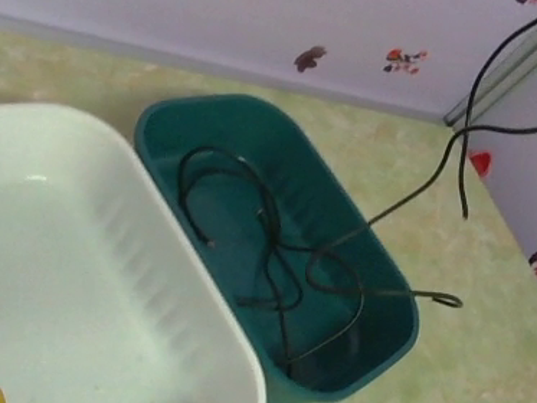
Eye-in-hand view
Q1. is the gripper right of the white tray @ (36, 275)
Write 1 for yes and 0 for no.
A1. 1

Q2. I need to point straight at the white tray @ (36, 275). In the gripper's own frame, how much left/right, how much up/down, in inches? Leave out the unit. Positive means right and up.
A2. -6.3, -5.5

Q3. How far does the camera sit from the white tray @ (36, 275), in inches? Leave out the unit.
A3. 13.9

